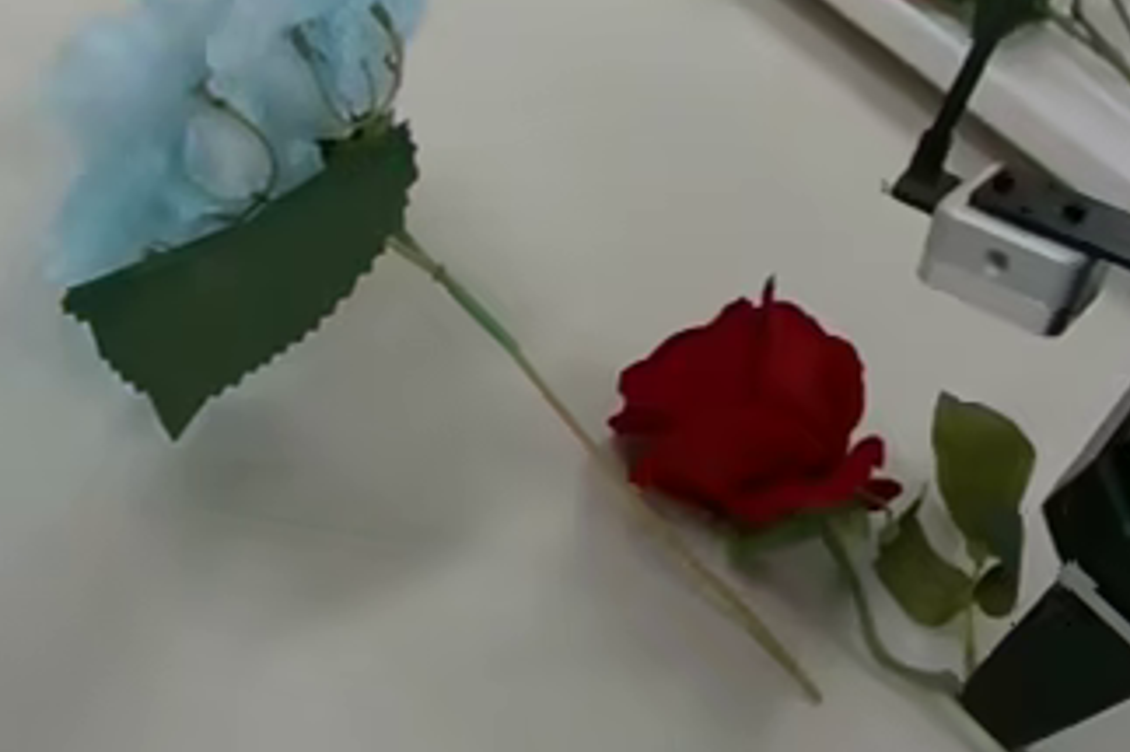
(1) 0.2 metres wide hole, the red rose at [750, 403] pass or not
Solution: yes
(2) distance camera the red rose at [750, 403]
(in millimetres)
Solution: approx. 413 millimetres
